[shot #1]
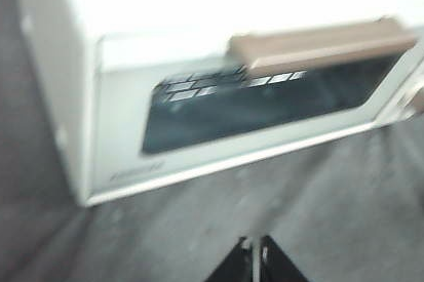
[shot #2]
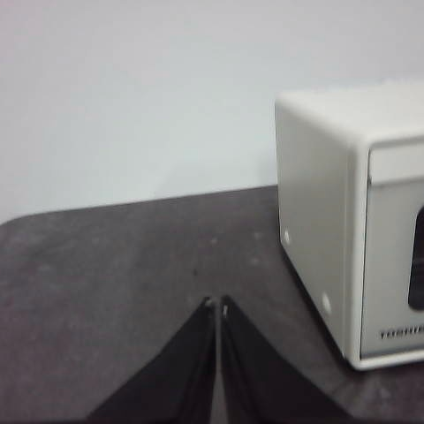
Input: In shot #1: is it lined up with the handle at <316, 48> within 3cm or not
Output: No.
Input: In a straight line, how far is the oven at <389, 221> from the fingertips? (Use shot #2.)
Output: approx 16.1cm
